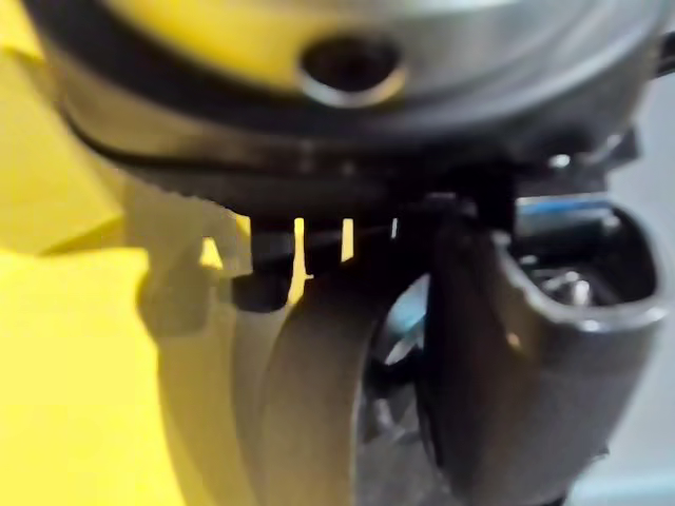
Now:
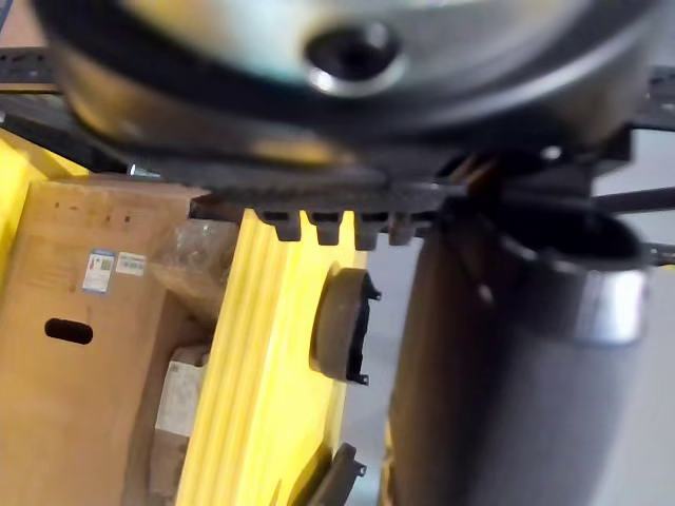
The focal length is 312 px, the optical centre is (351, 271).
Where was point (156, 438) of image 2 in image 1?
out of view
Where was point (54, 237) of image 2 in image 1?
out of view
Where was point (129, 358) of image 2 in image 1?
out of view
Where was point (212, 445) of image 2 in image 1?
out of view
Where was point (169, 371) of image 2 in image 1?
out of view
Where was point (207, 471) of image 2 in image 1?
out of view
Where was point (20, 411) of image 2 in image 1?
out of view
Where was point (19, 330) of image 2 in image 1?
out of view
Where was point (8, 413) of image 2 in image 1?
out of view
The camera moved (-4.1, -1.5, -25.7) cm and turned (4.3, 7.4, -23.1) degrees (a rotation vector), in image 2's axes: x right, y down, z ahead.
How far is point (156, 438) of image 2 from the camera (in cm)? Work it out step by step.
Same point in image 1: out of view, so can't triangulate
Estimated depth ≈ 44.6 cm
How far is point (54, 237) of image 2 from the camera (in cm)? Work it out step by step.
Same point in image 1: out of view, so can't triangulate
Estimated depth ≈ 48.7 cm
